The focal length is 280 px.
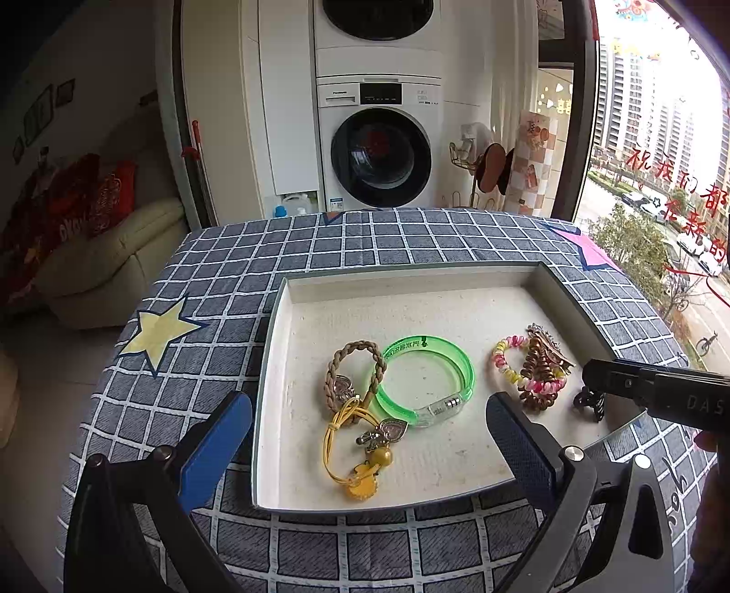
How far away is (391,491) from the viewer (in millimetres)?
151

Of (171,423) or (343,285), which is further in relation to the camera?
(343,285)

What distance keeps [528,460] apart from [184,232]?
1439mm

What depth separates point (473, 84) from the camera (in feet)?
3.285

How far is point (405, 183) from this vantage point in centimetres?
117.8

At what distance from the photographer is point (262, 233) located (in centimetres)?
42.0

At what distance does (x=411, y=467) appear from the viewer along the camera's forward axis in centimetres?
16.2

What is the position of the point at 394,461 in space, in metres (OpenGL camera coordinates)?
(0.018, -0.098, -0.166)

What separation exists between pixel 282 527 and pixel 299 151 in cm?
144.7

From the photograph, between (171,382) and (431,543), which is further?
(171,382)

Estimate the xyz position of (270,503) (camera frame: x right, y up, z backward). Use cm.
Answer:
(-5.9, -11.6, -13.4)

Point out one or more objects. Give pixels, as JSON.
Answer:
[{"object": "green bangle", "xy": [427, 379]}]

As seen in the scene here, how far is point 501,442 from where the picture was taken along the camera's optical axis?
9.0 cm

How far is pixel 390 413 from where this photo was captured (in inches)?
7.25

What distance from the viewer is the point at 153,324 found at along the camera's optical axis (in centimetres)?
27.0

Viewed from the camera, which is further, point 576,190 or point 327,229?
point 576,190

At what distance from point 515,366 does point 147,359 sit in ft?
1.194

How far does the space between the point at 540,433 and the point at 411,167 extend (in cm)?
125.9
